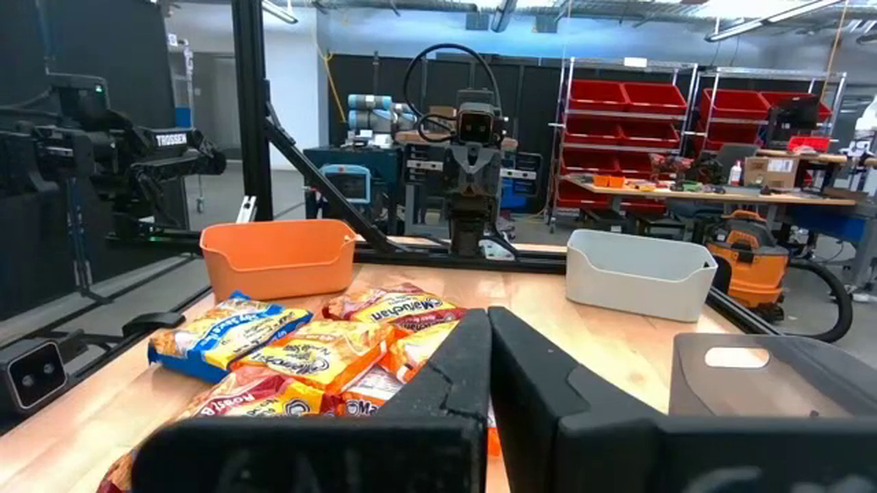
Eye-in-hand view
Wrist-cam up/down from the gripper axis toward the orange Maruchan packet seen at (326, 354): down
jaw tips to the orange Maruchan packet seen at (326, 354) forward along the approach axis (millimeters): 236
lateral gap from the gripper to the orange Maruchan packet seen at (326, 354) (millimeters): left 110
